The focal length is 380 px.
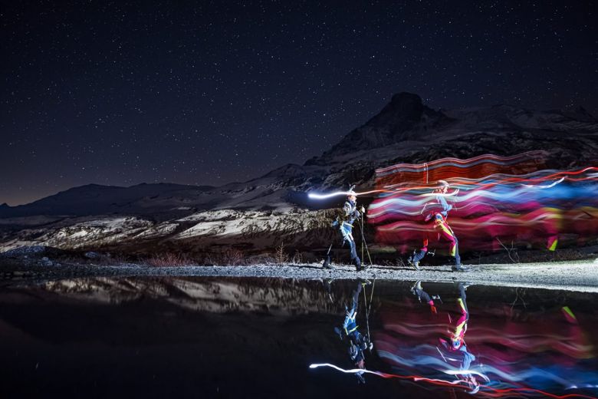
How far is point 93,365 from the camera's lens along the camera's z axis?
4.05 meters

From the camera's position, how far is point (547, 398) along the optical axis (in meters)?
3.11

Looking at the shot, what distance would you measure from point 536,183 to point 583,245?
1565cm

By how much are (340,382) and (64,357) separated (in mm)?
3129

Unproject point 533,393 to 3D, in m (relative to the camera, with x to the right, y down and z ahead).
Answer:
(1.98, 1.63, 3.21)

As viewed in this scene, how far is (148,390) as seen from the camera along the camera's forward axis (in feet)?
11.1

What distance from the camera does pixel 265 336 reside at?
5.23 meters

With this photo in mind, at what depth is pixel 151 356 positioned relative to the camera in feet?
14.4

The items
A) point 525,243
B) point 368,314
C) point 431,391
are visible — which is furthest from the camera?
point 525,243

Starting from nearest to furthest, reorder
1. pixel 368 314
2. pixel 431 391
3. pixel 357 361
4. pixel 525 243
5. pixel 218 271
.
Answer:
1. pixel 431 391
2. pixel 357 361
3. pixel 368 314
4. pixel 218 271
5. pixel 525 243

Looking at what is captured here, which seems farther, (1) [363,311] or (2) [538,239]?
(2) [538,239]

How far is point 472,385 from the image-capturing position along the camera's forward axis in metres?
3.38

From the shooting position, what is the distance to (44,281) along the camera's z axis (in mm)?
11297

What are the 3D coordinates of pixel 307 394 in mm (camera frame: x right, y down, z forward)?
(69, 1668, 3266)

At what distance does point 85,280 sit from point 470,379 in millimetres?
11472

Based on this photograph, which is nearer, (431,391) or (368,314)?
(431,391)

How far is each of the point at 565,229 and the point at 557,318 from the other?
4783 cm

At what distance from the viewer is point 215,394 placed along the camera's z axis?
10.9ft

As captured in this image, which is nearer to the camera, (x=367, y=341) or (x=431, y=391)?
(x=431, y=391)

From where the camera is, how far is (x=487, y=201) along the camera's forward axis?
248ft

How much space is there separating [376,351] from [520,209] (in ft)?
246

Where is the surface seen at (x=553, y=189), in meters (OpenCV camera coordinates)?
(30.88, -1.25, 46.28)

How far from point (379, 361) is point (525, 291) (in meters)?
6.84
